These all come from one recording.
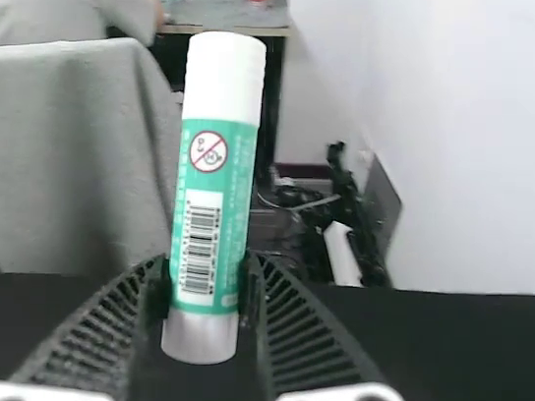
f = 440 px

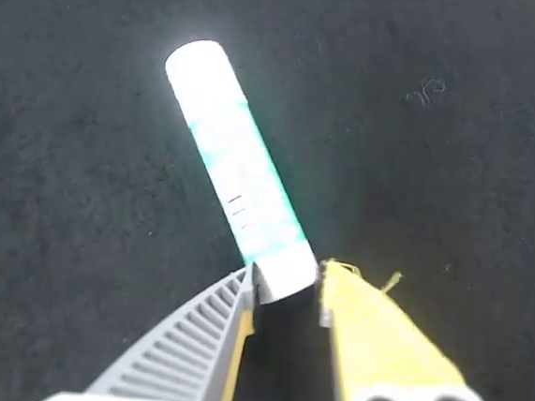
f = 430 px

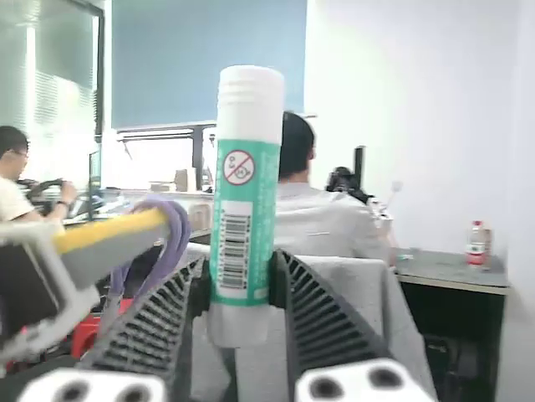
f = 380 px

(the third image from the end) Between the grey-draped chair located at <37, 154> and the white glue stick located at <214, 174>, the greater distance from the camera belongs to the grey-draped chair.
